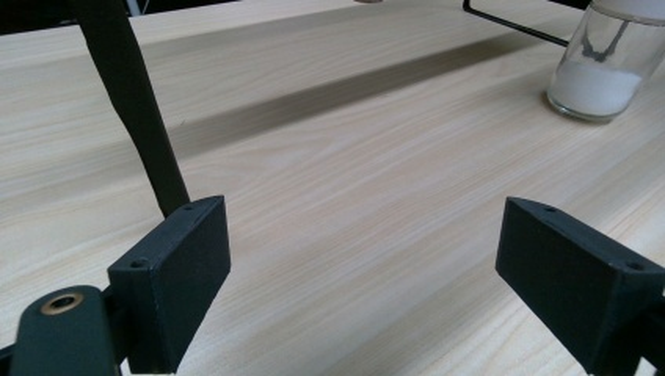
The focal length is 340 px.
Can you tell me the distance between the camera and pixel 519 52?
1.723 feet

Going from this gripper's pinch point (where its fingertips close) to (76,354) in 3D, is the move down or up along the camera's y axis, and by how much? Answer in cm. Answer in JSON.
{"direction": "down", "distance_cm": 1.7}

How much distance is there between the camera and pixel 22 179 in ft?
0.936

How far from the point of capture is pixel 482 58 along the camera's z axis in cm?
50.4

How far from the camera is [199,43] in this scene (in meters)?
0.511

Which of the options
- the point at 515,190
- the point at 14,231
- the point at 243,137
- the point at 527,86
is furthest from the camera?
the point at 527,86

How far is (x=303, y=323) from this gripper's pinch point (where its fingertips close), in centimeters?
12.1

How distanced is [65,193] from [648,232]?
0.470m

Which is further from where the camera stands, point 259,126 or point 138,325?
point 259,126

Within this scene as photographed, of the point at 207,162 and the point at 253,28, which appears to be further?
the point at 253,28

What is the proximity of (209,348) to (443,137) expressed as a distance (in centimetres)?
28.5

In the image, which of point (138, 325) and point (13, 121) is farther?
point (13, 121)

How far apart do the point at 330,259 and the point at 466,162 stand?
17.3cm

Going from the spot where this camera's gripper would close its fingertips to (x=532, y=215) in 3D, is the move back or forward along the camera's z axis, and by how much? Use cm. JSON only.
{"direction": "back", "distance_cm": 2.4}

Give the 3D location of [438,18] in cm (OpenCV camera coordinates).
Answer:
(19.8, -31.9, 63.4)

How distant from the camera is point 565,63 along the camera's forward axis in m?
0.380

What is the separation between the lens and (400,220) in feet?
0.882

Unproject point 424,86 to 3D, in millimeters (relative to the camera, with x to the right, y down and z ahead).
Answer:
(117, -129, 433)

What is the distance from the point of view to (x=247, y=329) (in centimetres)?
20.1

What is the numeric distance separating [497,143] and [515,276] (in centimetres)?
28.5

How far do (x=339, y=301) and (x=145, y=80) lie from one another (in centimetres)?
16.4

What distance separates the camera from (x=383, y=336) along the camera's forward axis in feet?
0.661

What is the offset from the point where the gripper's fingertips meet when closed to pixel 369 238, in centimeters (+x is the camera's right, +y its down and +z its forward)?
(1.8, 3.0, 14.1)

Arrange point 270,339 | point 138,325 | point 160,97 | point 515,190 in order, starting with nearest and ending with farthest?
point 138,325 < point 270,339 < point 515,190 < point 160,97

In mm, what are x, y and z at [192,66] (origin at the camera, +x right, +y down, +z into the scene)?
(-188, -163, 453)

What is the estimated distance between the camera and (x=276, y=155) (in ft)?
1.058

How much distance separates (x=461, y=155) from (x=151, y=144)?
10.63 inches
